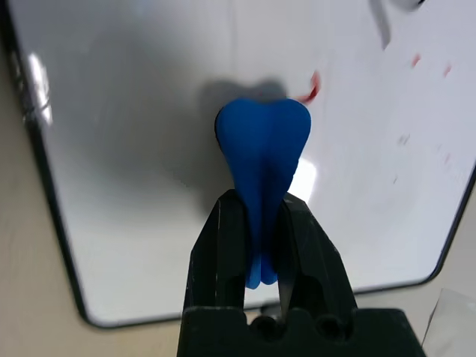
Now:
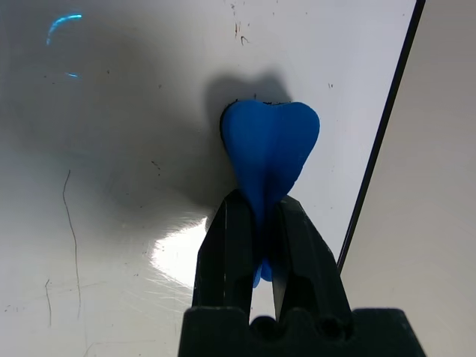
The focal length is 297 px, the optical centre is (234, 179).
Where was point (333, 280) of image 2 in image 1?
on the gripper
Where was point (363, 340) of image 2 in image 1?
on the gripper
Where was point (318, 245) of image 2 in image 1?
on the gripper
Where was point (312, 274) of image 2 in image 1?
on the gripper
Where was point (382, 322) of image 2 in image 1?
on the gripper
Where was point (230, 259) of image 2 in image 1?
on the gripper
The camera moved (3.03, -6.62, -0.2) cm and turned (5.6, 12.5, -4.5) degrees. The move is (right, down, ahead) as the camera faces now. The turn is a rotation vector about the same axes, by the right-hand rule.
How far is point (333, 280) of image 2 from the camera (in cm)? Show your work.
Match in image 1: it moves with the camera, so can't triangulate
Depth by eye ~ 7.8 cm
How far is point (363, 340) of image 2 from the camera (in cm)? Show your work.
Match in image 1: it moves with the camera, so can't triangulate
Depth by eye ~ 5.9 cm
